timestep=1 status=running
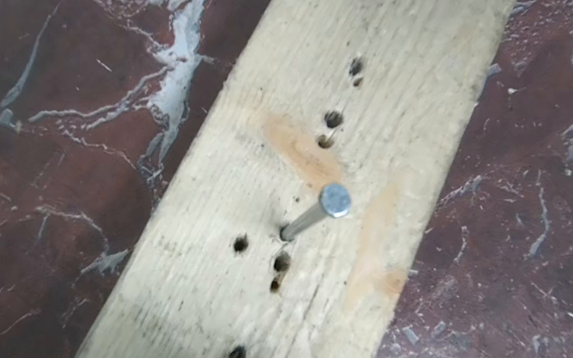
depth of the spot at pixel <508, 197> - 0.187 m.
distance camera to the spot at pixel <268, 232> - 0.122 m.
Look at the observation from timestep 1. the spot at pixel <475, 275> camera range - 0.175 m.
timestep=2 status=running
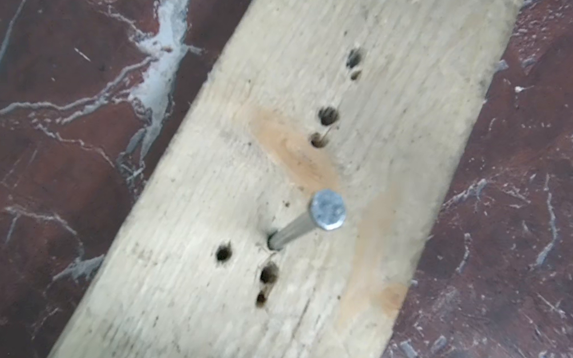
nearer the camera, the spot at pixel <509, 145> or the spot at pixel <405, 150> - The spot at pixel <405, 150>.
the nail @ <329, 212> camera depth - 0.069 m.
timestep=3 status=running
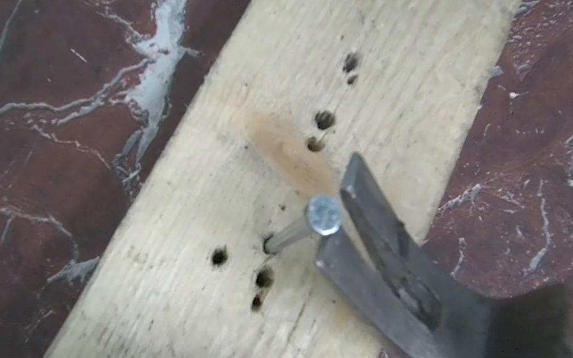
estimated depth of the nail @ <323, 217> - 0.069 m.
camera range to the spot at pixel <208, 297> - 0.102 m.
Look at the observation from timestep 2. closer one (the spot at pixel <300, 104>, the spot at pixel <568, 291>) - The spot at pixel <300, 104>.
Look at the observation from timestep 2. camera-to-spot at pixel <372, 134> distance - 0.125 m.
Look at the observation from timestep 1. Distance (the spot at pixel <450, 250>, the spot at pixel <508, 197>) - 0.036 m.
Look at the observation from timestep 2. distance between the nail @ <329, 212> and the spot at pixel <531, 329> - 0.136 m.
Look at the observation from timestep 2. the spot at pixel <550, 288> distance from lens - 0.169 m.
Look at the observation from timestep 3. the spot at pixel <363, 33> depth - 0.135 m.
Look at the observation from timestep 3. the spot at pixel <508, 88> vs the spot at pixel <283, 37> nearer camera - The spot at pixel <283, 37>.
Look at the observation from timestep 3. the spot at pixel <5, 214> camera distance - 0.130 m.
